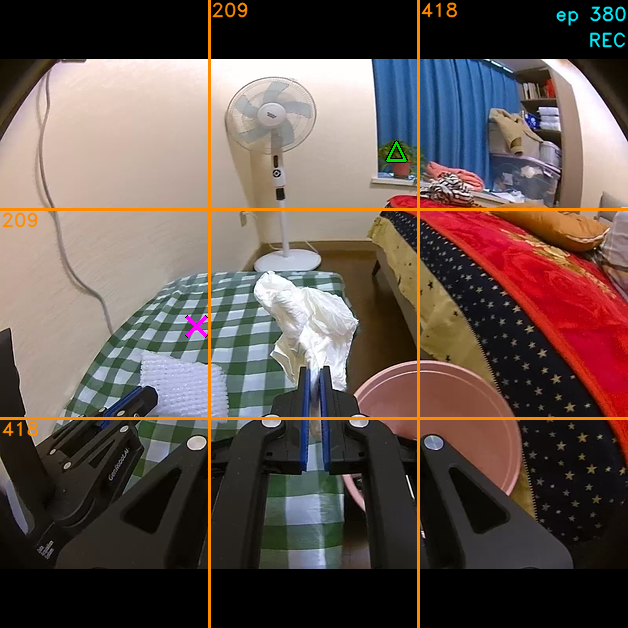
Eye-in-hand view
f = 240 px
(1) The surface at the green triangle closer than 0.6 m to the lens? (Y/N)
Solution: N
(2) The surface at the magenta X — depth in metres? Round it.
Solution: Approximately 0.43 m
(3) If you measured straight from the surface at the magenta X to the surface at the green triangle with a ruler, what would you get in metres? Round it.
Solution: Approximately 1.68 m
